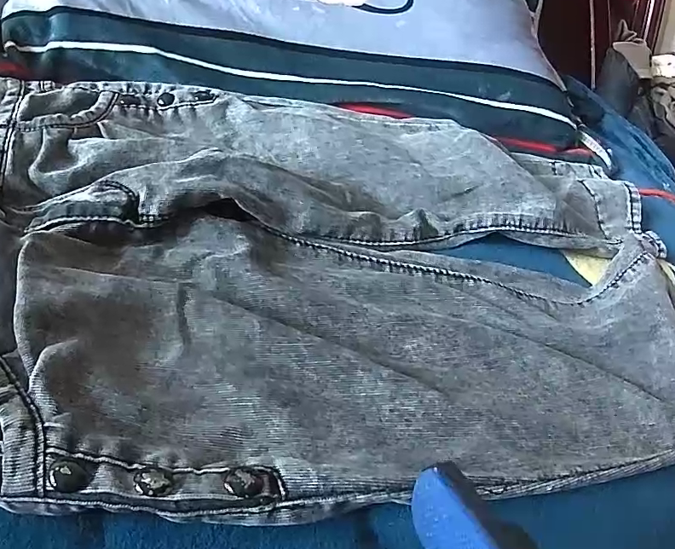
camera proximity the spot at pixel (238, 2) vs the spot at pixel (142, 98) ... the spot at pixel (142, 98)
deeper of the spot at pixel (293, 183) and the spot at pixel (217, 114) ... the spot at pixel (217, 114)
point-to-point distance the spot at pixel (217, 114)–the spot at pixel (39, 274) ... 24 centimetres
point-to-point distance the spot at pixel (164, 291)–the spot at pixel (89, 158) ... 13 centimetres
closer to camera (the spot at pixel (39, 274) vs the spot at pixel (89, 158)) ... the spot at pixel (39, 274)
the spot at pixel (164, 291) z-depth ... 25 centimetres
